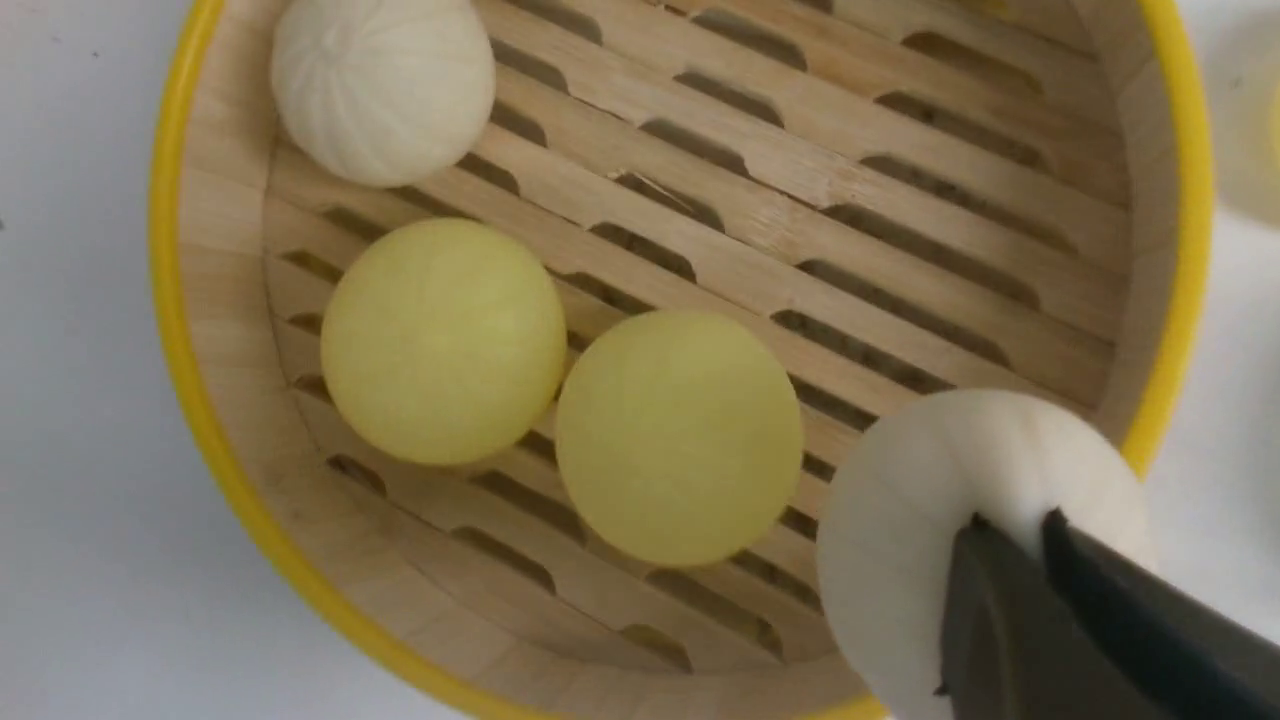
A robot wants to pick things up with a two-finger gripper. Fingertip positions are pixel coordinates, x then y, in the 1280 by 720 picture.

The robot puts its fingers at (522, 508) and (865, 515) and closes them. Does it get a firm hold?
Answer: Yes

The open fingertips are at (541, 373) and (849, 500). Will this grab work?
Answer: No

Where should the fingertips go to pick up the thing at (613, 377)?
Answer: [[652, 272], [726, 600]]

